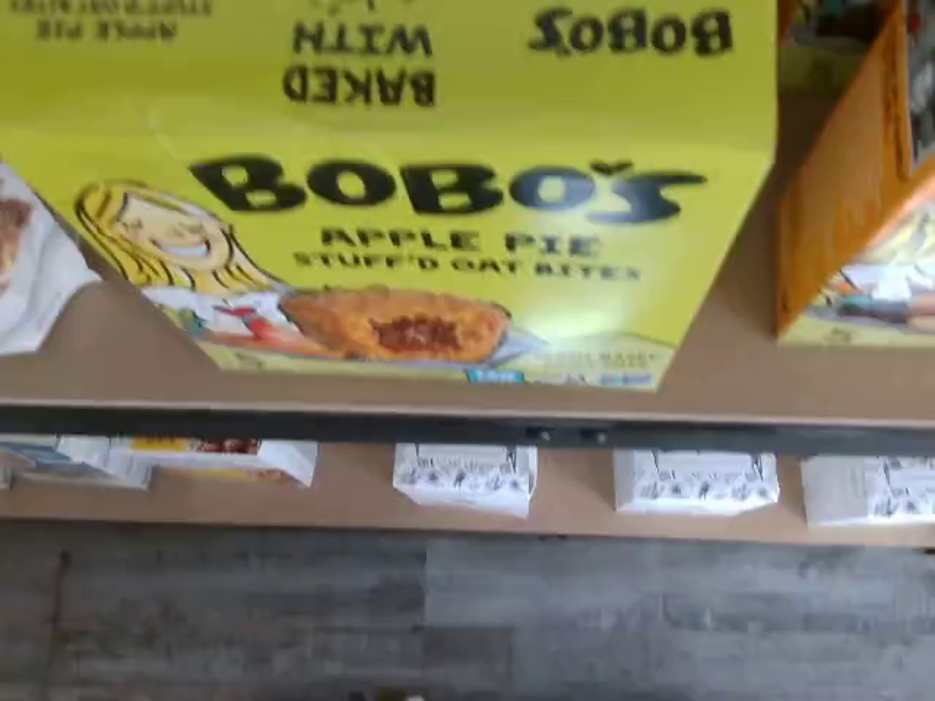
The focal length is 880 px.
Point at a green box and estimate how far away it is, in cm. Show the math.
Pixel: (424, 218)
Endpoints: (35, 194), (756, 194)
Apparent size = 756 - 35 = 721 px
Actual size ~ 15.5 cm
Depth = focal length * actual size / apparent size = 880 * 15.5 / 721 = 18.9 cm
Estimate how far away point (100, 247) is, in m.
0.224
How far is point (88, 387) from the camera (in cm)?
31.9
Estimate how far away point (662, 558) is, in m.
0.980
